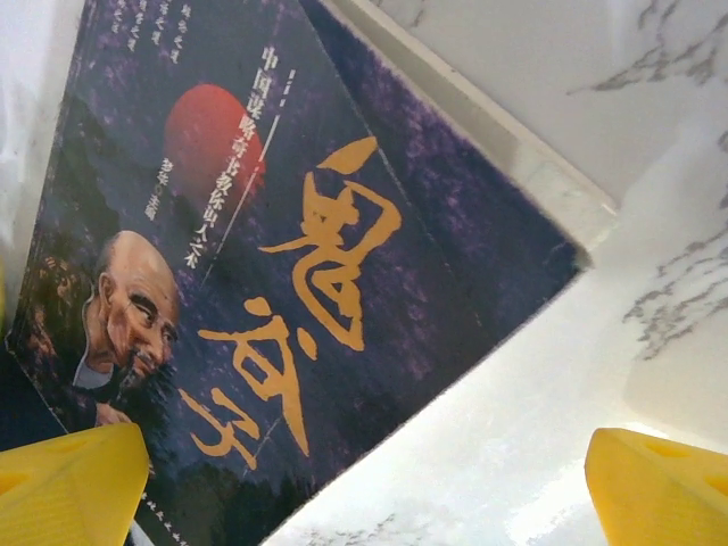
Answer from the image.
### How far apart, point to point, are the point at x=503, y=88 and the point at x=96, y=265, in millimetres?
About 145 mm apart.

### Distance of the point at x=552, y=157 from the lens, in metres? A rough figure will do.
0.10 m, roughly.

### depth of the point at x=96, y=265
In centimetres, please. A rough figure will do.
Close to 16 cm.

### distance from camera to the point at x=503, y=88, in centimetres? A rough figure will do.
It's roughly 10 cm from the lens.

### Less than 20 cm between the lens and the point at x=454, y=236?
yes

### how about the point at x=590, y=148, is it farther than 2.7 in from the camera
yes

